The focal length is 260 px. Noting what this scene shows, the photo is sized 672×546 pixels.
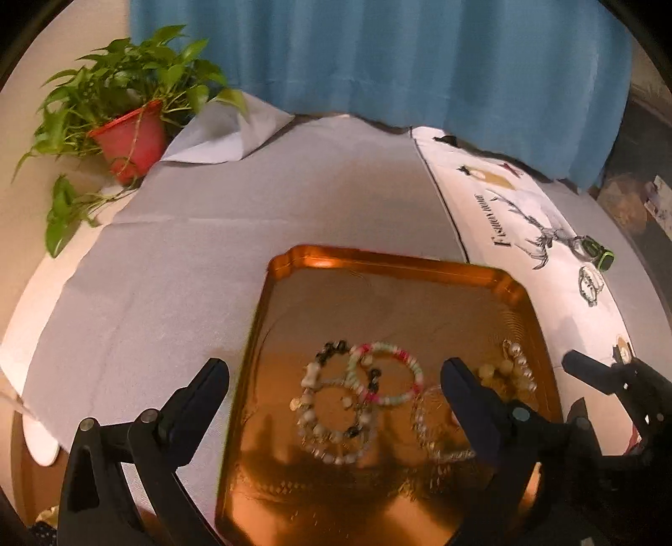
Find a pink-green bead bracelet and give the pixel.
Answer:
(389, 372)

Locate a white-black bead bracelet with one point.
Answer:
(332,416)

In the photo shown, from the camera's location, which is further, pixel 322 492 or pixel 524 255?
pixel 524 255

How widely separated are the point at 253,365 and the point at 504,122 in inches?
25.12

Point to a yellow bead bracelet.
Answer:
[489, 374]

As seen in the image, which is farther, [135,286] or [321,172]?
[321,172]

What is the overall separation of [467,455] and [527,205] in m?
0.440

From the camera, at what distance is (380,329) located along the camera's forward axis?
0.659ft

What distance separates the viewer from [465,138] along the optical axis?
0.466m

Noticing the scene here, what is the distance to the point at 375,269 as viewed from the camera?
23.8 centimetres

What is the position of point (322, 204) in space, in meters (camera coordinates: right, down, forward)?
(-0.015, -0.098, 0.305)

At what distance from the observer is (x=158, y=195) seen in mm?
326

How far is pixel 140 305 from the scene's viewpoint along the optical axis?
0.661 feet

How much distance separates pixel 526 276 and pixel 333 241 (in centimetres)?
23.3

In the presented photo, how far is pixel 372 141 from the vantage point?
1.506 feet

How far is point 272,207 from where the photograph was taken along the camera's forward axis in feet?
0.980

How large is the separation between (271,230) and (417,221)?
171mm

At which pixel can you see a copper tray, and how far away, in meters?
[391, 263], 0.236 meters

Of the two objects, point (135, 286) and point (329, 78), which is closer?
point (135, 286)

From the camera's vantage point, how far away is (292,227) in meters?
0.276

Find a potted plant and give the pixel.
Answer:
[126,122]

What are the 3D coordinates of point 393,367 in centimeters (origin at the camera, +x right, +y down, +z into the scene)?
(4.4, 6.1, 18.1)
